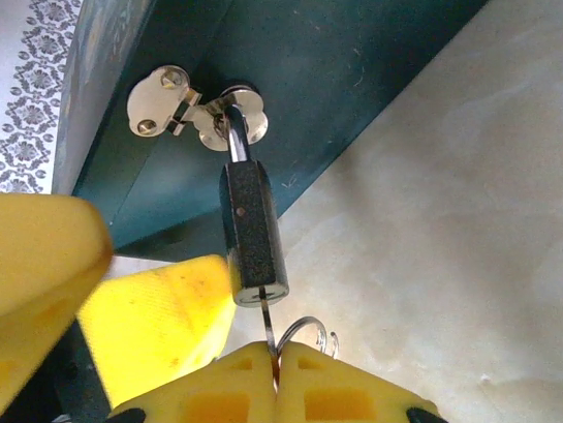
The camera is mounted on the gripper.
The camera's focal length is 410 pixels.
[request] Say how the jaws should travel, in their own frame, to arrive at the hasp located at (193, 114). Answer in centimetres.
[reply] Left: 2 centimetres, then up: 5 centimetres, then forward: 3 centimetres.
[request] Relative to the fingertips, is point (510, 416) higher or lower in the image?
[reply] Lower.
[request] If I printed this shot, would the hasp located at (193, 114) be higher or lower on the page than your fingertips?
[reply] Higher.
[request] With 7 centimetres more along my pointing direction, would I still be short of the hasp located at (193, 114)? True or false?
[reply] False.
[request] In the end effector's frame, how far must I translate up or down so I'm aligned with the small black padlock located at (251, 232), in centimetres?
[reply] Up: 3 centimetres.
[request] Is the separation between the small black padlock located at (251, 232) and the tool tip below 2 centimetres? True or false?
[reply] False.
